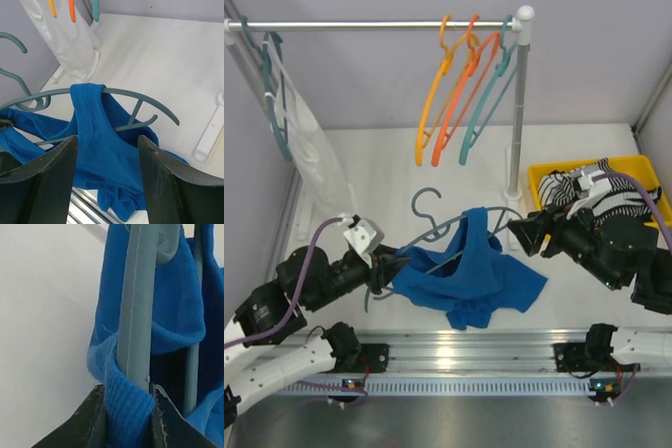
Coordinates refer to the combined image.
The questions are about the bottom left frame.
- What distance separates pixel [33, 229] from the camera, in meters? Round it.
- About 0.57m.
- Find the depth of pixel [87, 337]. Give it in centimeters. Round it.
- About 49cm.
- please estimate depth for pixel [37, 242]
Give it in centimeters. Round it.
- About 56cm.
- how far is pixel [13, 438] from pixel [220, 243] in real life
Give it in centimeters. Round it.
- About 37cm.
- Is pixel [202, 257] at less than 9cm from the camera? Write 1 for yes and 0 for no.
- 0
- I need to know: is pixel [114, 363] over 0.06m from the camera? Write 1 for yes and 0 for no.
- 1
